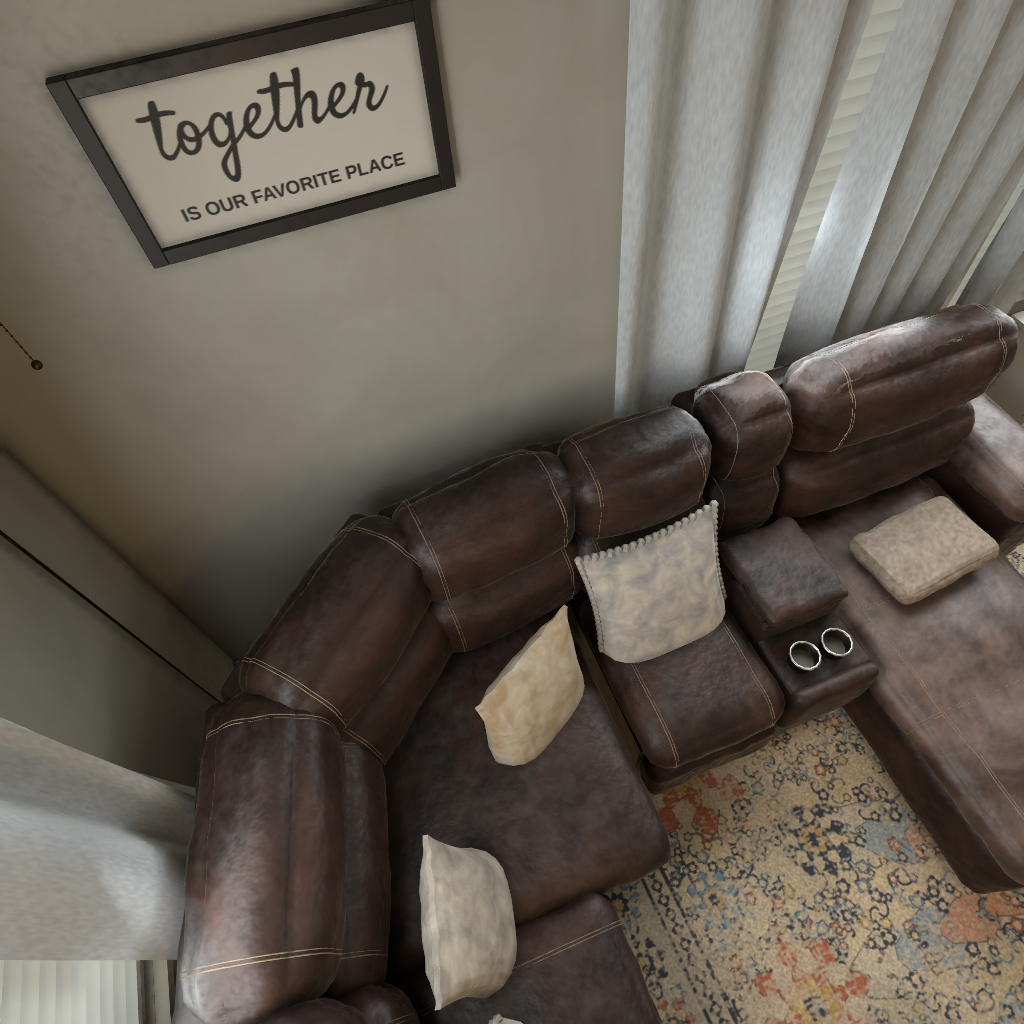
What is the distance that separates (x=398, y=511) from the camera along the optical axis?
1794 millimetres

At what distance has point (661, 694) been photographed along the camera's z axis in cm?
197.1

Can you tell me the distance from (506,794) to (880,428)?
1530mm

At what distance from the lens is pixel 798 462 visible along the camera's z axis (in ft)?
6.931

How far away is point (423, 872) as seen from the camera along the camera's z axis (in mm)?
1530

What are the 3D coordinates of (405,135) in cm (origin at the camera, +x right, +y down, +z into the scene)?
(-20.5, -72.3, 128.2)

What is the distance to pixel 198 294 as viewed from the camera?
139.0 centimetres

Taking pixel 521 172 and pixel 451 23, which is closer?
pixel 451 23

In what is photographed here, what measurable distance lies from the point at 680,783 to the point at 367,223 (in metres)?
1.864

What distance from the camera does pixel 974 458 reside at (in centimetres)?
221.0

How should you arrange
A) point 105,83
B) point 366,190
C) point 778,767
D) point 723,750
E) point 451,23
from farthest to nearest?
point 778,767 > point 723,750 > point 366,190 > point 451,23 > point 105,83

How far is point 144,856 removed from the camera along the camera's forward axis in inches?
50.26

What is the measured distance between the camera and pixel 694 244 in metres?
1.667

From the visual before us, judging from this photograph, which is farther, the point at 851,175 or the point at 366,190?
the point at 851,175

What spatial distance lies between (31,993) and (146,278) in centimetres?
126.9

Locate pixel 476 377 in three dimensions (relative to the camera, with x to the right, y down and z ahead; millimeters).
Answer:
(-99, -374, 1857)

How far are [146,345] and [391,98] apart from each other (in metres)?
0.724

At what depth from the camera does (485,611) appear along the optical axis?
192.1 cm

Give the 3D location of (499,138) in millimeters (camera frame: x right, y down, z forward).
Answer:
(-26, -763, 1364)

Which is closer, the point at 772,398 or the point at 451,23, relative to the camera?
the point at 451,23

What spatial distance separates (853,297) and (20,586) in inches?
92.67

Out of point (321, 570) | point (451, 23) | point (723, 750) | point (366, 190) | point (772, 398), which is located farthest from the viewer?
point (723, 750)

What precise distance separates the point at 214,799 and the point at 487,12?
1.599 metres
